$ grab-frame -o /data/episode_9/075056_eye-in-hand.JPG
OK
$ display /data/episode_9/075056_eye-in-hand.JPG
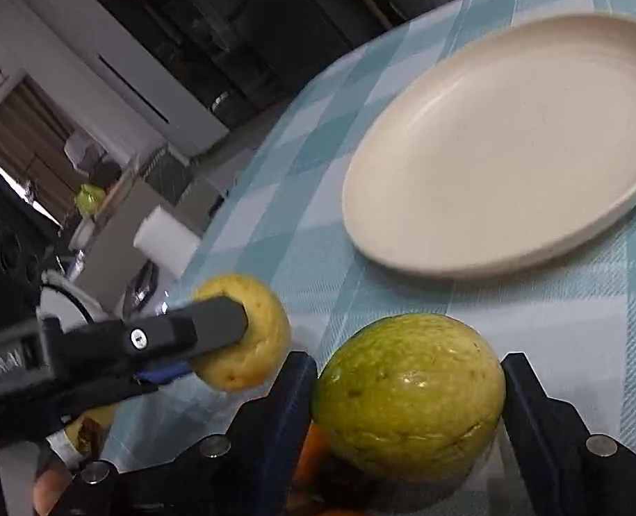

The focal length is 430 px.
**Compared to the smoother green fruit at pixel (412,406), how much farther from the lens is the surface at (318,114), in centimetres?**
37.6 centimetres

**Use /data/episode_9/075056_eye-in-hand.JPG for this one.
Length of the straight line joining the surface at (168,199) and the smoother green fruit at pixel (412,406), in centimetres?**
171.8 centimetres

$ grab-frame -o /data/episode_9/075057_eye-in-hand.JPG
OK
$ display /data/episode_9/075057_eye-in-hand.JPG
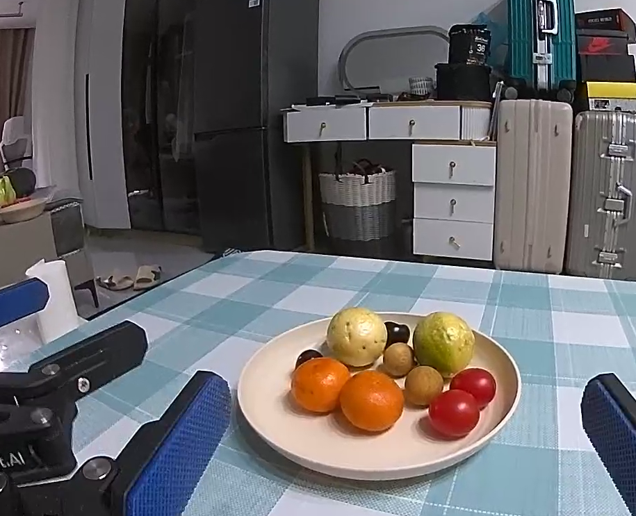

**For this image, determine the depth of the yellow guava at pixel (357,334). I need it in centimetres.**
32.4 centimetres

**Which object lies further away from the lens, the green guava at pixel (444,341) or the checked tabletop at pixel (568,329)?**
the checked tabletop

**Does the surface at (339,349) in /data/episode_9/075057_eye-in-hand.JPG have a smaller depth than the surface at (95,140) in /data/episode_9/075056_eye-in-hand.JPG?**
yes

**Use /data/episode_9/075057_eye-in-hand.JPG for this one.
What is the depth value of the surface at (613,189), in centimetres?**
155.9 centimetres

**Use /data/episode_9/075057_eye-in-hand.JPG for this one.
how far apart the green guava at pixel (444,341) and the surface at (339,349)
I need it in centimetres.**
8.2 centimetres

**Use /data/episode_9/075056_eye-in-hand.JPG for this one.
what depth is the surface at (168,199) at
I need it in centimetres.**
166.7 centimetres

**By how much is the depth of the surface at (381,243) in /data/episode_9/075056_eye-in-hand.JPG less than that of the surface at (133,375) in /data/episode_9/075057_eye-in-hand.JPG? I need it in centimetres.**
14.4 centimetres

